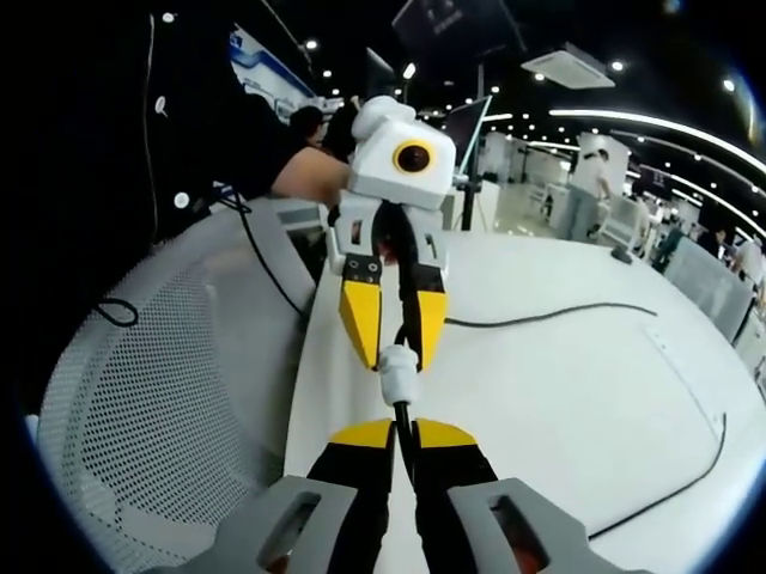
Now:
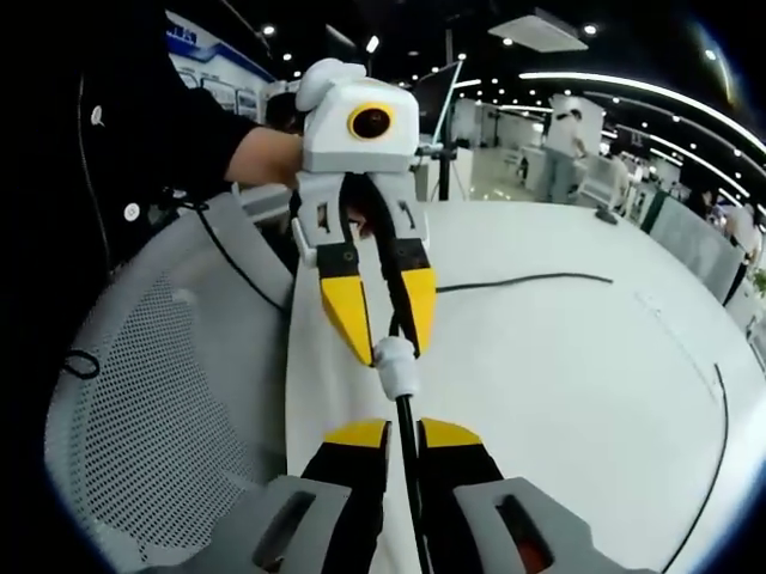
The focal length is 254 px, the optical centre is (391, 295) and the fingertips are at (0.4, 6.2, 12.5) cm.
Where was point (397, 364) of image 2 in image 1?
[399, 371]
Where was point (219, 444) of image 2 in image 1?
[223, 435]
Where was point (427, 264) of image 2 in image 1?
[442, 290]
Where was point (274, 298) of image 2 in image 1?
[296, 301]
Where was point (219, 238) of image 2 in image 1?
[255, 239]
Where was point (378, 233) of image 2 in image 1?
[402, 260]
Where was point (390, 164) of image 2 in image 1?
[424, 199]
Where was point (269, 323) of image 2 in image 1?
[288, 324]
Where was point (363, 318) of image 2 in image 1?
[376, 324]
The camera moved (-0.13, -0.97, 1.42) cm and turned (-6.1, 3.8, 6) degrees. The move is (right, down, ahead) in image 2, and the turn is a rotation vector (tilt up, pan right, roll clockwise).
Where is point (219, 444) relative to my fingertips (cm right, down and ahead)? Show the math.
In image 1: (223, 435)
Lens distortion: too large to triangulate
Depth by eye ≈ 13.3 cm
Right of the camera ≈ -12.9 cm
Down from the camera ≈ 11.2 cm
From the fingertips = (right, down, depth) - fingertips = (-12.9, 11.2, 13.3) - (0.4, 6.2, 12.5) = (-13.3, 5.0, 0.8) cm
Between the fingers? no
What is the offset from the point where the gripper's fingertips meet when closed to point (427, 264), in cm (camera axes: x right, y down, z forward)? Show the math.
In image 1: (442, 290)
Lens distortion: small
Corrected for the turn = (442, 290) rotated by (6.1, -3.8, -6) degrees = (423, 259)
Shift in y = 259 - 264 = -5 px, too small to triangulate
Depth by eye ≈ 15.7 cm
Right of the camera = (x - centre x) × depth / focal length = (427 - 391) × 15.7 / 254 = 2.2 cm
Down from the camera = (y - centre y) × depth / focal length = (264 - 295) × 15.7 / 254 = -1.9 cm
From the fingertips = (right, down, depth) - fingertips = (2.2, -1.9, 15.7) - (0.4, 6.2, 12.5) = (1.8, -8.1, 3.2) cm
Between the fingers? no
